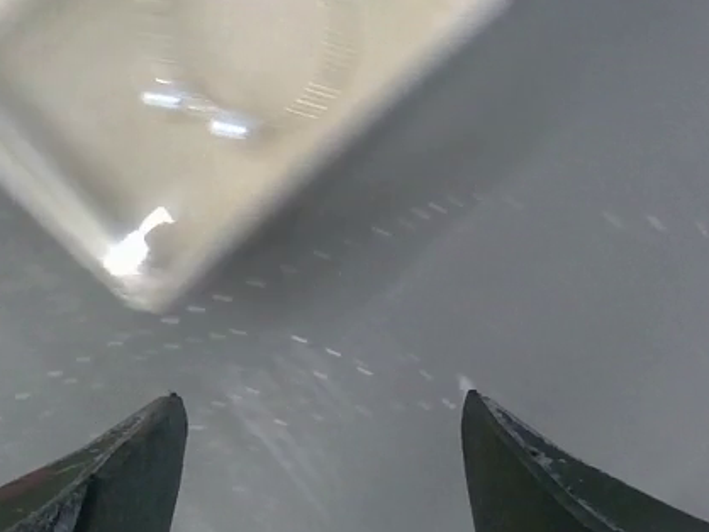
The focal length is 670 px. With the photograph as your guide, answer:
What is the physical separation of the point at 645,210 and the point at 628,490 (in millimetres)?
257

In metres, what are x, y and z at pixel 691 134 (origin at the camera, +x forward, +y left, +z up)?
(0.325, -0.161, 0.062)

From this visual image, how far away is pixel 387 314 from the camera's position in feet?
0.97

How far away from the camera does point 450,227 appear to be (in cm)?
30.1

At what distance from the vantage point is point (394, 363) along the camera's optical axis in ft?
0.98

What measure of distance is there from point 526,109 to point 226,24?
0.514 feet

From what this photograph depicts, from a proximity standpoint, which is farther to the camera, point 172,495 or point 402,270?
point 402,270

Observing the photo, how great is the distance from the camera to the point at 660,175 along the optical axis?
32.3cm

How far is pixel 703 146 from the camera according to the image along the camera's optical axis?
0.33 meters

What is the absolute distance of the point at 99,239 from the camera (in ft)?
0.58

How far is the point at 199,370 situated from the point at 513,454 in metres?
0.20

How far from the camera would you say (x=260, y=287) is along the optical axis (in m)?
0.28

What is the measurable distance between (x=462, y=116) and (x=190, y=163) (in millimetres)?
145

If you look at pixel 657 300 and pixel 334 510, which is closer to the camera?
pixel 334 510

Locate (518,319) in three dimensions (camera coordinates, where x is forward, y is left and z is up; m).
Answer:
(0.311, -0.076, -0.025)

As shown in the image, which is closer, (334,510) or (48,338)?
(48,338)

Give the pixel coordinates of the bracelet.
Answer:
[338, 36]

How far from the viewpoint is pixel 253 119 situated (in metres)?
0.20
